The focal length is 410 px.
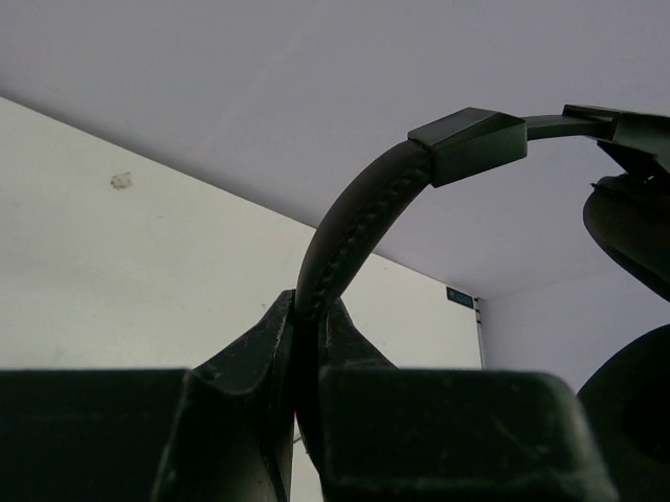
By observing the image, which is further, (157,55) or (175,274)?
(175,274)

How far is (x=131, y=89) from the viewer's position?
487 mm

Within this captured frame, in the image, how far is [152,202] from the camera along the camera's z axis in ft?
1.884

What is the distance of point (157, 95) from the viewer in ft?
1.631

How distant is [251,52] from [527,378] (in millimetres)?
476

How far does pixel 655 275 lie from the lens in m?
0.118

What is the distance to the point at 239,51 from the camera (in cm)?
43.9

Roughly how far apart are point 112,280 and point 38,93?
0.802 feet

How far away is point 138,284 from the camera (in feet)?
1.730

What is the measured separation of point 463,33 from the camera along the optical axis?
1.352 ft

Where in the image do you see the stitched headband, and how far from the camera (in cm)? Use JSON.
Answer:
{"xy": [356, 220], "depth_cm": 10.7}

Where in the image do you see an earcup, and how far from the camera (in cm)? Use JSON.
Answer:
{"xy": [628, 231], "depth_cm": 11.8}

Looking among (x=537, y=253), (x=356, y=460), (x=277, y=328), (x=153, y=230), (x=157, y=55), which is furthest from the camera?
(x=537, y=253)

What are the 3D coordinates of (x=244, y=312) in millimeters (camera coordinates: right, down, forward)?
(-123, 85, 612)

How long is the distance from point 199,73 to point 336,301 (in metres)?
0.432

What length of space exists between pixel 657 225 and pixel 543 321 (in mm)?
941

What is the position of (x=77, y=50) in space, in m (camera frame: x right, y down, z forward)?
(-0.269, -0.221, 0.439)

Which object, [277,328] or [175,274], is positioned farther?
[175,274]

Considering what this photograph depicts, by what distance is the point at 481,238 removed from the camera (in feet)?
2.570
